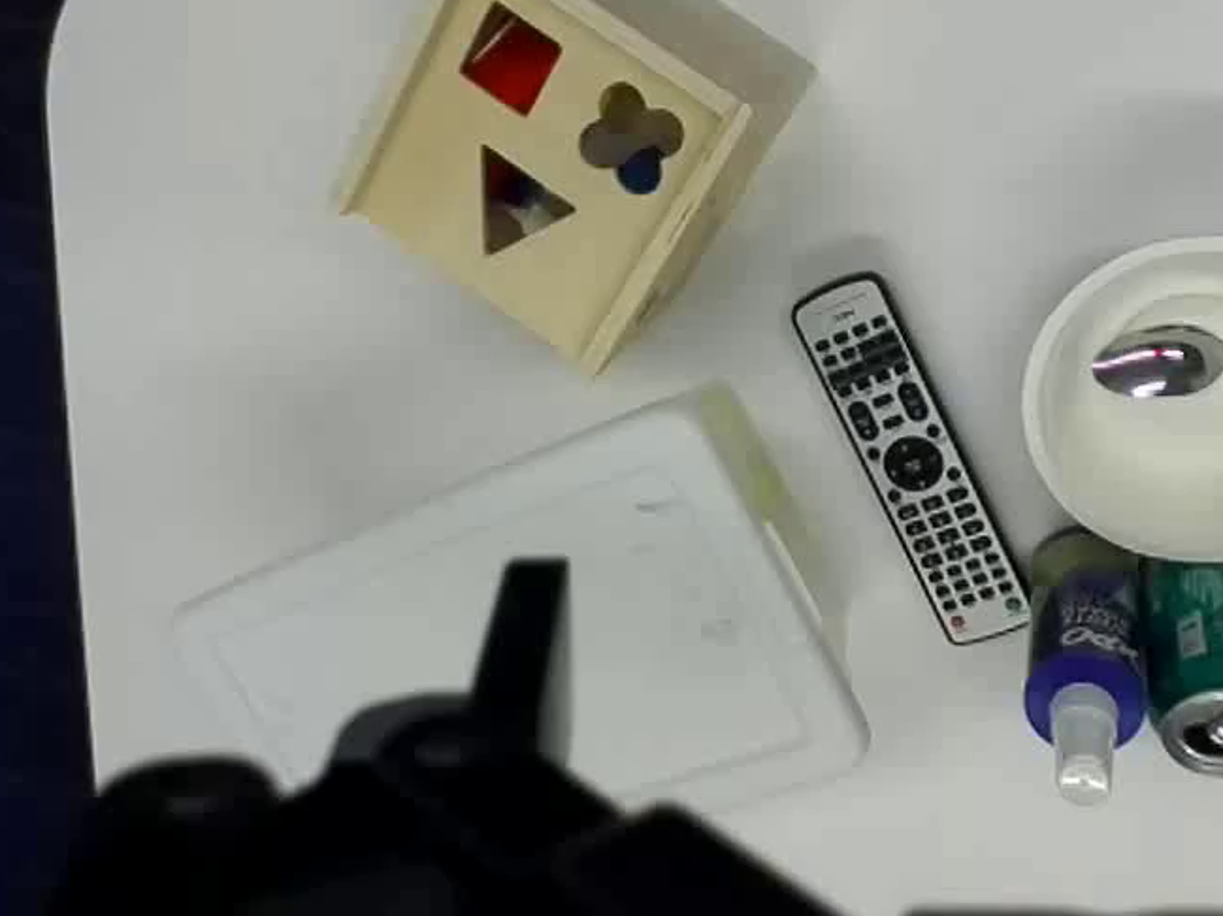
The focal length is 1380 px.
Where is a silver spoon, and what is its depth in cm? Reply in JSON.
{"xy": [1169, 359], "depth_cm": 62.5}
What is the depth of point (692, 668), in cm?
62.2
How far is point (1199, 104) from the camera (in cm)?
62.7
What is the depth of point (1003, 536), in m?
0.679
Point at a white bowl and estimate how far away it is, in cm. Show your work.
Location: (1203, 475)
Edges: (1206, 238), (1206, 560)
Size in the image = 560 - 238 = 322 px
True size ≈ 14.2 cm
Depth = focal length · true size / size in the image = 1380 · 14.2 / 322 = 60.9 cm
